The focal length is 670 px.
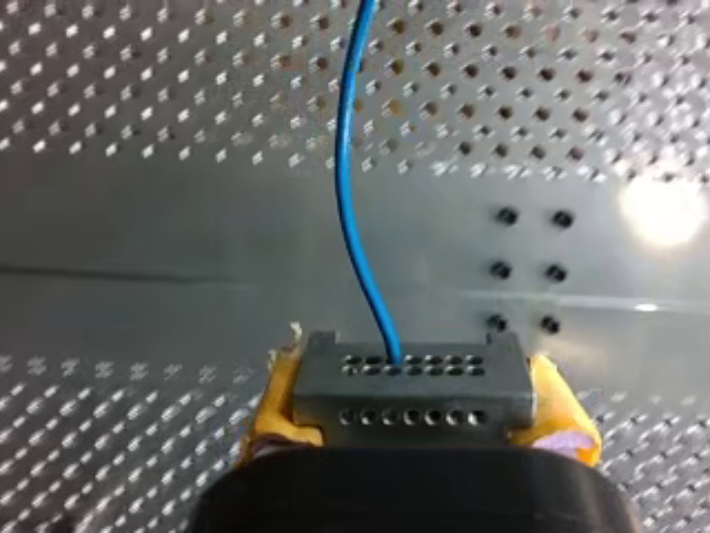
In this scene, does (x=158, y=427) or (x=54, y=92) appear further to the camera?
(x=158, y=427)

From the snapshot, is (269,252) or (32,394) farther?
(32,394)

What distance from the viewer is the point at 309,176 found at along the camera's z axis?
371mm

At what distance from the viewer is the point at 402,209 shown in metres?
0.369

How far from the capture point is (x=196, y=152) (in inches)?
14.72

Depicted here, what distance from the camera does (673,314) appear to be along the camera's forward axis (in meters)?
0.366

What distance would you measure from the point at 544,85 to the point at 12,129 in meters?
0.288

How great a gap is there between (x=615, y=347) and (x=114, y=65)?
0.316 m

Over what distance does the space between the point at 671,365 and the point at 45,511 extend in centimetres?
38.4

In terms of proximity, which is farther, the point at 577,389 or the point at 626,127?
the point at 577,389

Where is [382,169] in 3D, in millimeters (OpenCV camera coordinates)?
(15, -53, 367)

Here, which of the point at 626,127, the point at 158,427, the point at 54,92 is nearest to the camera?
the point at 626,127

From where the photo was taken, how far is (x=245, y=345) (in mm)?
391

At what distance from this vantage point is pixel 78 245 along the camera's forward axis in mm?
389

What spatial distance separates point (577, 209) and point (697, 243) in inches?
2.71

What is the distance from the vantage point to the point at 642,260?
362mm

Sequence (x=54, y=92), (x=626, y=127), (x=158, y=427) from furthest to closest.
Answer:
(x=158, y=427), (x=54, y=92), (x=626, y=127)

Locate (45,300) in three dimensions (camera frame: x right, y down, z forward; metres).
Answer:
(-0.176, 0.020, 0.396)

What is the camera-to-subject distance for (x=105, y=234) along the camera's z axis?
38.6 centimetres

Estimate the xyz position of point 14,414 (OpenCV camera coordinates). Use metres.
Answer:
(-0.201, 0.088, 0.410)

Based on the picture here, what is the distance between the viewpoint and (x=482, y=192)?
0.364 m

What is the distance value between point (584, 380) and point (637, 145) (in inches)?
5.30

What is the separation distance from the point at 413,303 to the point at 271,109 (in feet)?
0.430
